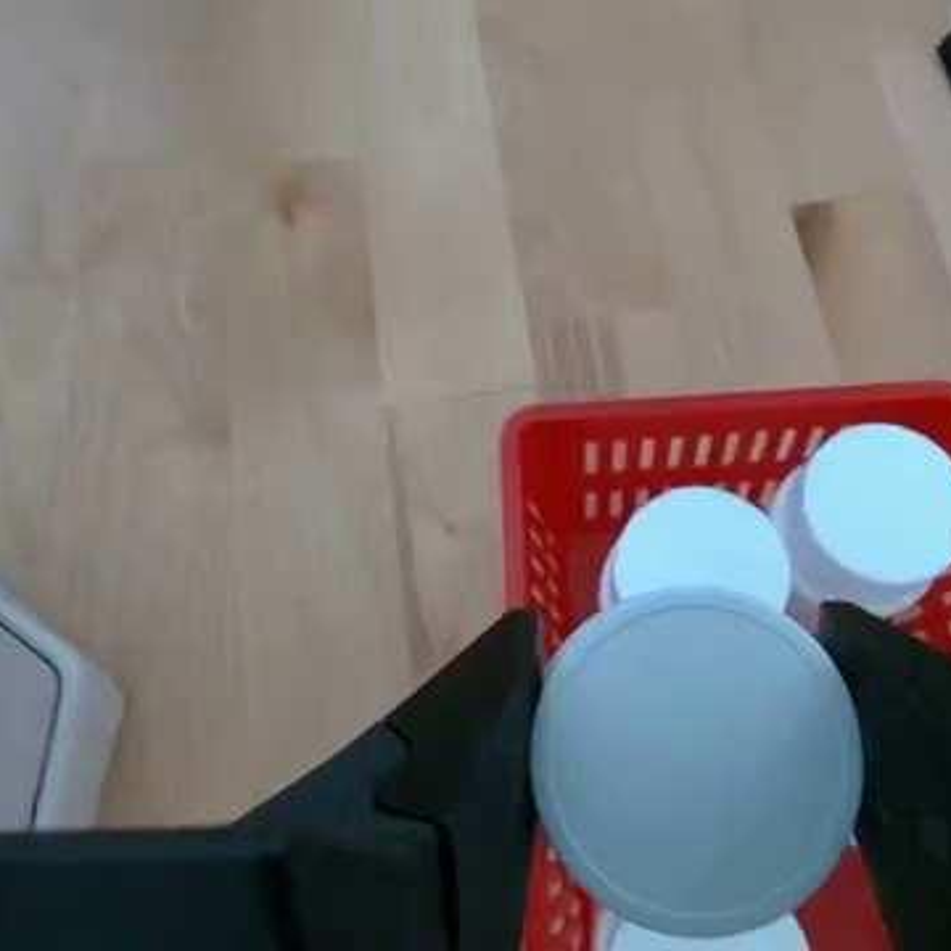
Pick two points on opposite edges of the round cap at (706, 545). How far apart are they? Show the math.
Real span ≈ 3.4 cm
Edge pixels: (616, 541), (782, 550)
Span in the image = √((782 − 616)² + (550 − 541)²) = 166 px
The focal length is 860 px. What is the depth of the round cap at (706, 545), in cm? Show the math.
Depth = focal length × real span ÷ span in the image = 860 × 3.4 ÷ 166 = 17.6 cm
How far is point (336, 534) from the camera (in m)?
0.248
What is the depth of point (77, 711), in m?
0.206
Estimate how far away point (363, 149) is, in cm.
29.7
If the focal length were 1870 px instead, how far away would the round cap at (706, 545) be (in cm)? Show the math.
Depth = focal length × real span ÷ span in the image = 1870 × 3.4 ÷ 166 = 38.3 cm
